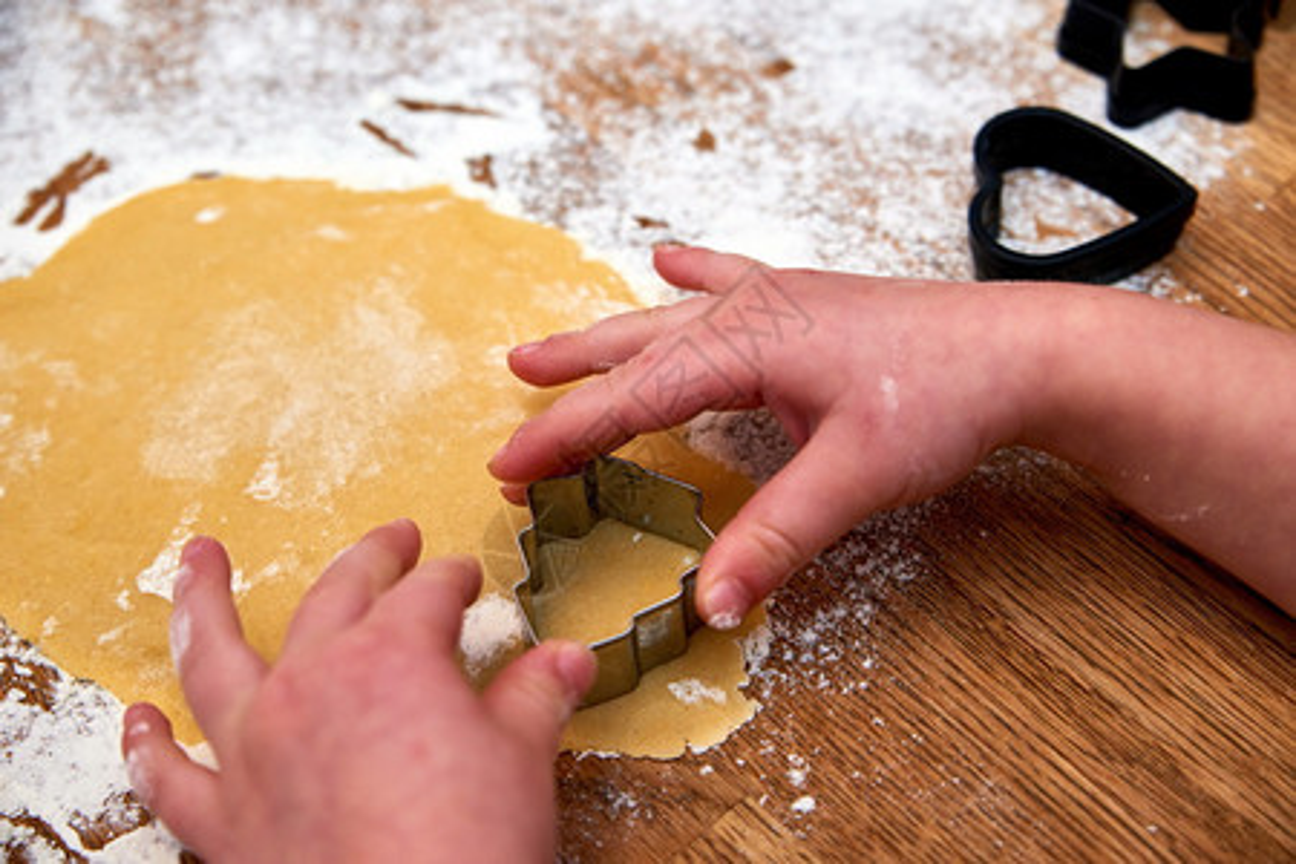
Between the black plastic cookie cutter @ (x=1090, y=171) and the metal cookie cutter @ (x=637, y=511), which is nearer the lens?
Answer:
Should be the metal cookie cutter.
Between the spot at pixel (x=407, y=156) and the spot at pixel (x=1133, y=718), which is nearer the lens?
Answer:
Should be the spot at pixel (x=1133, y=718).
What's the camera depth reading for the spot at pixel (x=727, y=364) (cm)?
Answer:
The depth is 36.6 cm.
